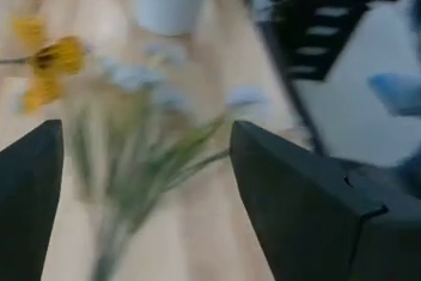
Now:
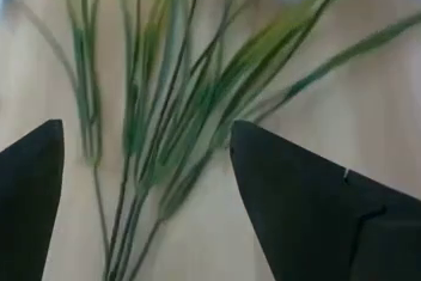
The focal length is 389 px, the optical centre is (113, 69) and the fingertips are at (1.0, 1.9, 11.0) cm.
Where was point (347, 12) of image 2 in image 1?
[222, 136]
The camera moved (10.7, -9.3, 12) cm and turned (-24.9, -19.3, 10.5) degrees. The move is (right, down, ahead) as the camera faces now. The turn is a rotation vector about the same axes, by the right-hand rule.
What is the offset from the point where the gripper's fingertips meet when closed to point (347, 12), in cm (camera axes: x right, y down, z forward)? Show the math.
Match in image 1: (222, 136)
Lens distortion: small
With the camera's turn undone = (222, 136) rotated by (24.9, 19.3, -10.5) degrees = (390, -81)
Parallax in y = -81 - 12 = -93 px
Pixels from centre = -81 - 69 = -150 px
Depth = (focal length * move down - pixels from centre * move ahead) / parallax = (389 * (-9.3) - (-150) * 12) / (-93) = (-3617.7 - (-1800)) / (-93) = -1817.7 / (-93) = 19.5 cm
Right of the camera = (x - centre x) * depth / focal length = (347 - 113) * 19.5 / 389 = 11.7 cm
Down from the camera = (y - centre y) * depth / focal length = (12 - 69) * 19.5 / 389 = -2.9 cm
From the fingertips = (right, down, depth) - fingertips = (11.7, -2.9, 19.5) - (1.0, 1.9, 11.0) = (10.7, -4.8, 8.5) cm
Between the fingers? no
